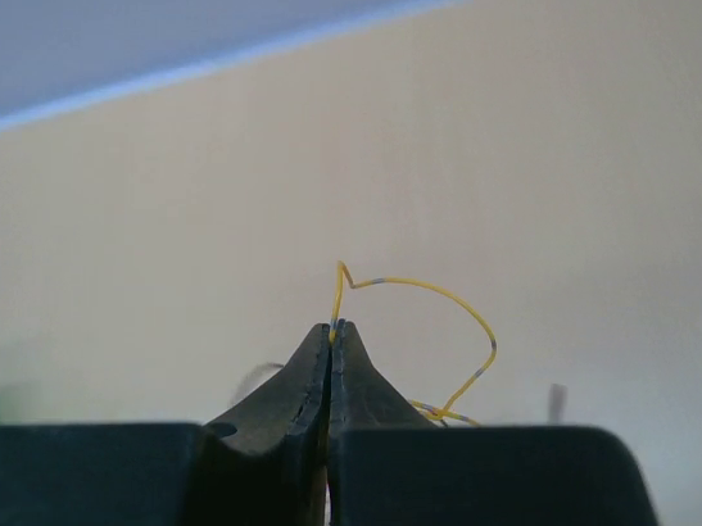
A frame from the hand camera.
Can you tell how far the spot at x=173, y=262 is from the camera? 14.5 in
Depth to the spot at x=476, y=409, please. 10.6 in
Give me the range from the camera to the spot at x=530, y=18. 14.2 in
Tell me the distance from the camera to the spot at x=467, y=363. 11.0 in
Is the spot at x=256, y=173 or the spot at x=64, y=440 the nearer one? the spot at x=64, y=440
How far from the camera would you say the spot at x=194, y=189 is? 15.4 in
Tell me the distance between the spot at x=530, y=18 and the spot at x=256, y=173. 9.0 in
